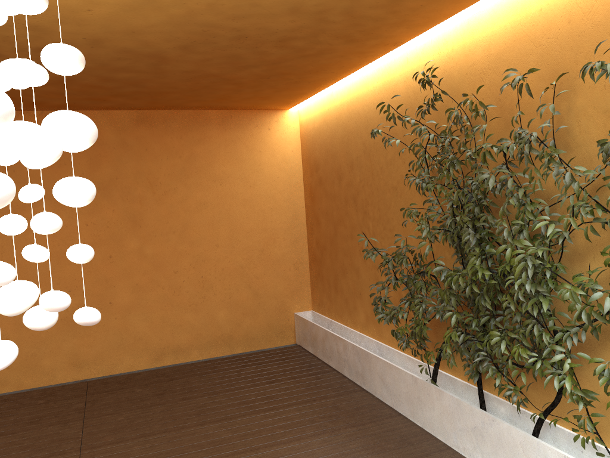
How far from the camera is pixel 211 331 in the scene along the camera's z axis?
645 centimetres

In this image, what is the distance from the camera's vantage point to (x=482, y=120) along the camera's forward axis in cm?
355

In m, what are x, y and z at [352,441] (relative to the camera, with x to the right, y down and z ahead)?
(0.36, 1.59, 3.96)

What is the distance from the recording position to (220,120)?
6419 millimetres

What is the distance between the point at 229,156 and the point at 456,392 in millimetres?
3844

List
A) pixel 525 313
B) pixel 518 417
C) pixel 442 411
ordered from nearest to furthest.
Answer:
pixel 525 313
pixel 518 417
pixel 442 411

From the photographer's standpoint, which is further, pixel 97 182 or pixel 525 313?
pixel 97 182

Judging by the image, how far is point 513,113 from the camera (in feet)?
10.7

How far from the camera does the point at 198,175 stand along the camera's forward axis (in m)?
6.34

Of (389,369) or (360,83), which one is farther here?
(360,83)

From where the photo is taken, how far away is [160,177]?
244 inches

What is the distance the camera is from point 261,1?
10.0 feet

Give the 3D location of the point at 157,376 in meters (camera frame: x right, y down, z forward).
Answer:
(-1.63, 1.63, 5.86)

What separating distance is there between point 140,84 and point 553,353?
4.03 metres

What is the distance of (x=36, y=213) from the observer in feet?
18.8

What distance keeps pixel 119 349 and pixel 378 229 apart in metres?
3.32

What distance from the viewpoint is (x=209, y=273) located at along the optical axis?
6.42 meters

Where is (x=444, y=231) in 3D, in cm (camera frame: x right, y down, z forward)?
(100, 2, 379)

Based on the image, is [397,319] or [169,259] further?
[169,259]

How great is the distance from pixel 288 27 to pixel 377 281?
2.59 meters

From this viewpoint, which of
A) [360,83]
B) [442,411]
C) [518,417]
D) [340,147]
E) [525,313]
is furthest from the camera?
[340,147]

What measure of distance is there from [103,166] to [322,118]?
2.54 m

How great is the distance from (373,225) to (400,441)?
2.02 meters
